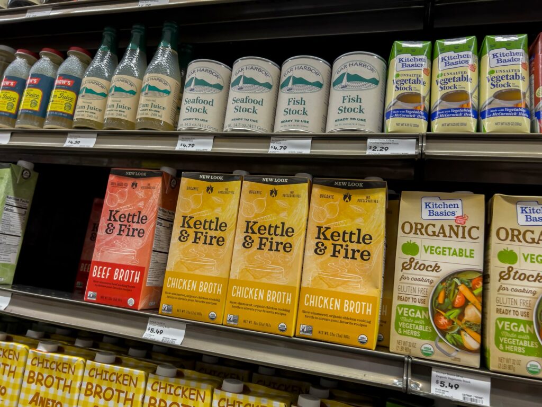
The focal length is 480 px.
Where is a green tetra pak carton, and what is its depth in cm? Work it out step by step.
Position in the image: (504, 84)
Edge pixels: (504, 35), (505, 132)
Apparent size = sqrt((505 - 504)^2 + (132 - 35)^2) = 97 px
Actual size: about 12.2 cm
Depth = focal length * actual size / apparent size = 480 * 12.2 / 97 = 60.4 cm
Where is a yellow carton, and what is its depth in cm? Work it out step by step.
Position in the image: (343, 263)
Edge pixels: (336, 342), (351, 179)
Apparent size = sqrt((351 - 336)^2 + (342 - 179)^2) = 164 px
Actual size: about 20.7 cm
Depth = focal length * actual size / apparent size = 480 * 20.7 / 164 = 60.6 cm
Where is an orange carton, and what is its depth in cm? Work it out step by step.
Position in the image: (268, 254)
Edge pixels: (259, 330), (277, 176)
Apparent size = sqrt((277 - 259)^2 + (330 - 176)^2) = 155 px
Actual size: about 20.5 cm
Depth = focal length * actual size / apparent size = 480 * 20.5 / 155 = 63.5 cm
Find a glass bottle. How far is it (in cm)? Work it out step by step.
Position in the image: (160, 86)
Edge pixels: (153, 129), (172, 23)
Apparent size = sqrt((172 - 153)^2 + (129 - 23)^2) = 108 px
Actual size: about 16.6 cm
Depth = focal length * actual size / apparent size = 480 * 16.6 / 108 = 73.8 cm
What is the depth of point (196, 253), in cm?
67.3
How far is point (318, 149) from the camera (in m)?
0.635
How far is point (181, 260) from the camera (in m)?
0.676
